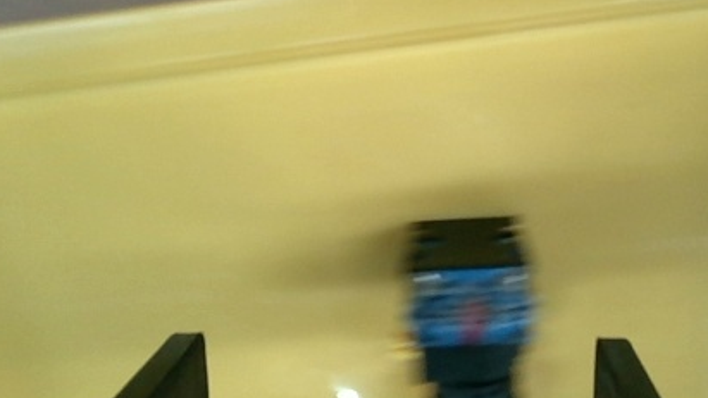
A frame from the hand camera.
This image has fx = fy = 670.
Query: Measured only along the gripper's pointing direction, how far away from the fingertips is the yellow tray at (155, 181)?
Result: 3.9 centimetres
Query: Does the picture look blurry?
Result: Yes, it's quite blurry.
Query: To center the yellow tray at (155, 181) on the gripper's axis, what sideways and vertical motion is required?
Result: 7.7 centimetres left, 3.5 centimetres up
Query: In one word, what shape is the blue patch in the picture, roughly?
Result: Rectangular
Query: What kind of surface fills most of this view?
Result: A smooth, slightly shiny yellow surface fills most of the view.
